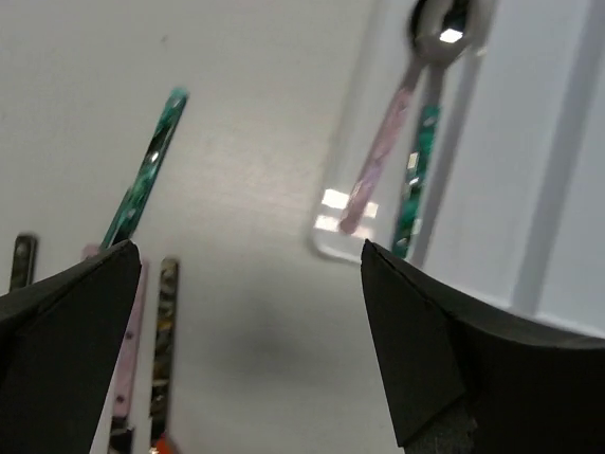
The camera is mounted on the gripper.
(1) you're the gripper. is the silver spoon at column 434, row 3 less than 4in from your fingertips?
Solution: Nope.
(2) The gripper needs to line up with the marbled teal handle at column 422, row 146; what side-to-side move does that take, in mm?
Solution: I'd say 120mm right.
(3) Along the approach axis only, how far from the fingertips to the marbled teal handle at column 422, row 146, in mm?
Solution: I'd say 146mm.
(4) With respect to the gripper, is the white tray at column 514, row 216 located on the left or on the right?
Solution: Right, no doubt.
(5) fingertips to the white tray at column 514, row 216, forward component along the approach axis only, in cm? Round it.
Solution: Something like 11cm.
